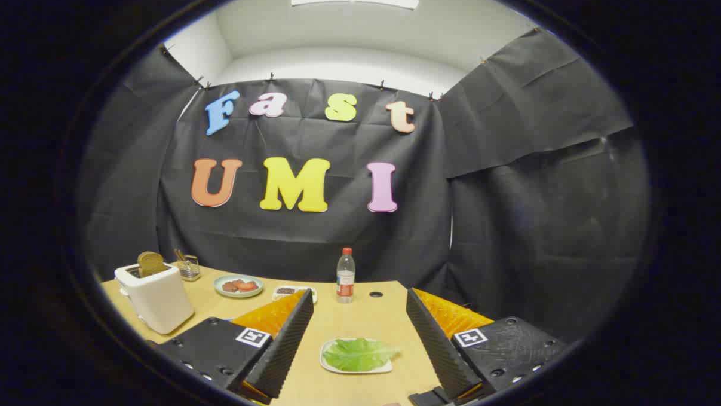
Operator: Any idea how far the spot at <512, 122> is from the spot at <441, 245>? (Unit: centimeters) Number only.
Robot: 83
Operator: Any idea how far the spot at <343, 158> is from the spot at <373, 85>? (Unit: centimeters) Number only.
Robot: 69
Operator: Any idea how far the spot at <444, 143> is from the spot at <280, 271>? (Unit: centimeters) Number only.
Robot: 128
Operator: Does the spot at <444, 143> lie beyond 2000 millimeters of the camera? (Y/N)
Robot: N
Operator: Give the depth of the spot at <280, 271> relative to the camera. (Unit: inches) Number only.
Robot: 34
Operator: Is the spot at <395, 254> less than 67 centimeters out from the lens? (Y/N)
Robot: N
